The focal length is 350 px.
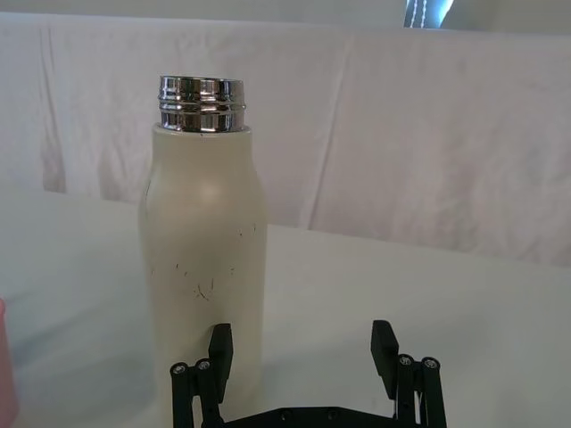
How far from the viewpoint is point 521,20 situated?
0.640 m

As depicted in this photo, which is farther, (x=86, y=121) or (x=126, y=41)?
(x=86, y=121)

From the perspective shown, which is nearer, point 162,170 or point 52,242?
point 162,170

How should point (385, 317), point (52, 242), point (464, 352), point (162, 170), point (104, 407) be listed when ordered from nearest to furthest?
point (162, 170) → point (104, 407) → point (464, 352) → point (385, 317) → point (52, 242)

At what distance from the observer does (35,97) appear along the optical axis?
0.684m

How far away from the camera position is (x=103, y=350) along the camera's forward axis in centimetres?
30.4

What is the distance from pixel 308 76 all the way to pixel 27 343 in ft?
1.624

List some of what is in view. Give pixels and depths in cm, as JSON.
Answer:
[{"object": "thermos", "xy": [206, 268], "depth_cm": 14.3}]

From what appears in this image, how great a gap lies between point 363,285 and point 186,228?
1.092ft

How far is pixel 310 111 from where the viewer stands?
574mm

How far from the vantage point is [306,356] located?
1.024 feet

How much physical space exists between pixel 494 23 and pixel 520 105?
26.1cm

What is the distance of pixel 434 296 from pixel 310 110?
34.2 cm

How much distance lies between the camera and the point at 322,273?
0.453 meters

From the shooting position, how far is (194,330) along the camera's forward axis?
0.159m

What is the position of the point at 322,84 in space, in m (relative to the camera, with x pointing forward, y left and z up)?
(0.556, -0.055, 0.215)

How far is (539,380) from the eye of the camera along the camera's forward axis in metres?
0.297

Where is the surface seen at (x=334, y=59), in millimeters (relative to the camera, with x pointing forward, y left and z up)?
(540, -71, 248)
